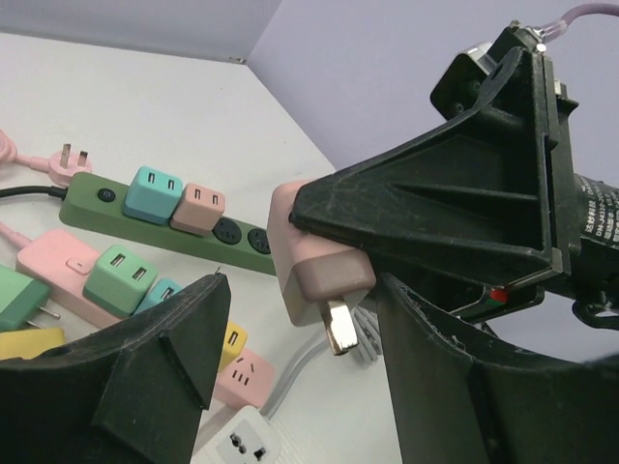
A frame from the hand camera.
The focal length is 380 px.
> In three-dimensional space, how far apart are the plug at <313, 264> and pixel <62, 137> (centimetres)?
Around 39.9 cm
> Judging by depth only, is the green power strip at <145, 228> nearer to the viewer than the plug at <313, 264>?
Nope
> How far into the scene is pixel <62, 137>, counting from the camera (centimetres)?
Around 39.7 cm
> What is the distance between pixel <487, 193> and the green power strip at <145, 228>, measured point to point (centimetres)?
Around 32.4 cm
